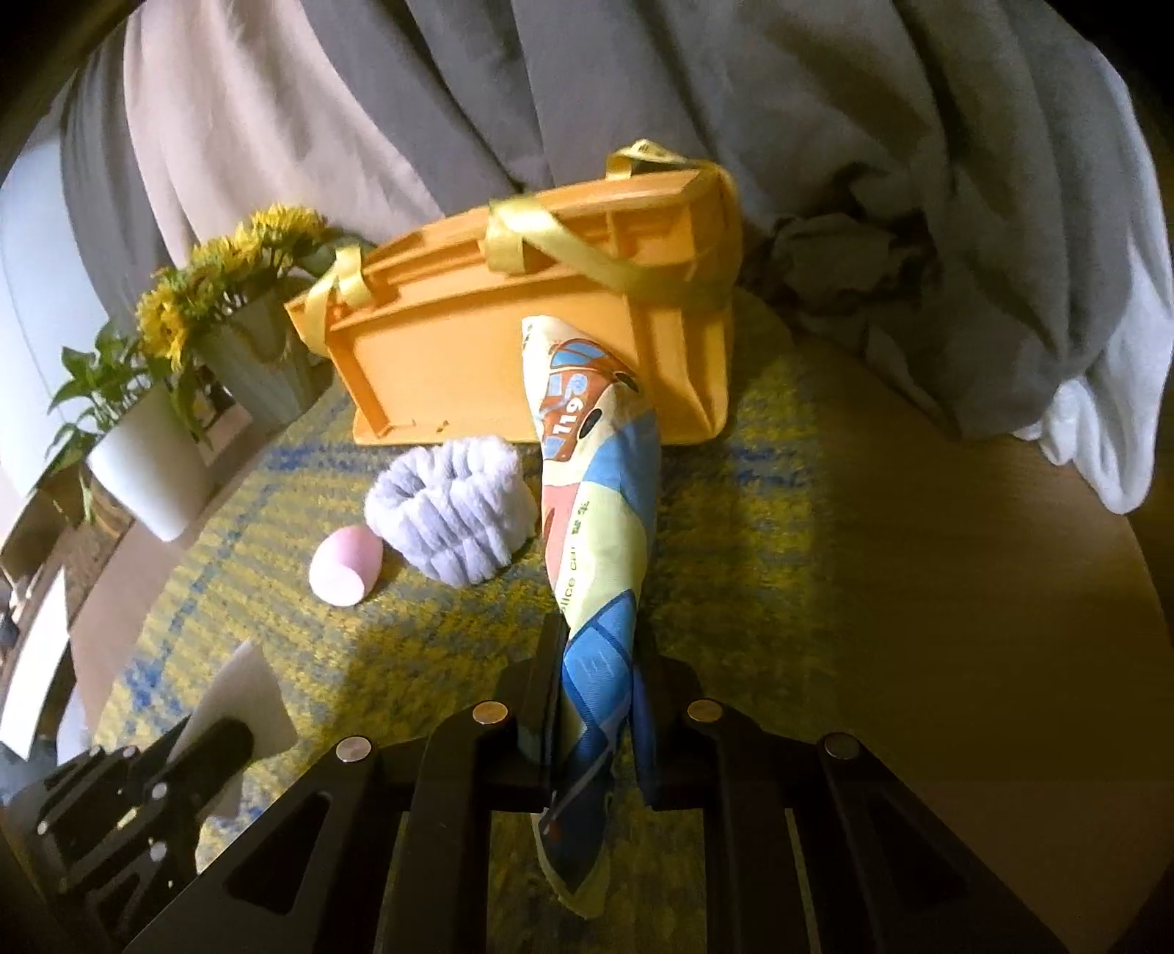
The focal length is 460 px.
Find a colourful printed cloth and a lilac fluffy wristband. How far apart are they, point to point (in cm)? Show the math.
Colourful printed cloth: at (595, 470), depth ≈ 12.4 cm
Lilac fluffy wristband: at (456, 514), depth ≈ 19.7 cm
Offset in the image plane ≈ 6.3 cm
Depth offset = 19.7 - 12.4 = 7.3 cm
Distance = √(offset in the image plane² + depth offset²) = √(6.3² + 7.3²) = 9.6 cm
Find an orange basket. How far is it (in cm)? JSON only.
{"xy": [447, 355], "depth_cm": 25.8}
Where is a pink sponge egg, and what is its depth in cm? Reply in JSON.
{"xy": [345, 566], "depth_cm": 20.7}
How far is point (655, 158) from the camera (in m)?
0.265
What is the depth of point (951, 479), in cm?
19.9
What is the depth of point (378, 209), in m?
0.412
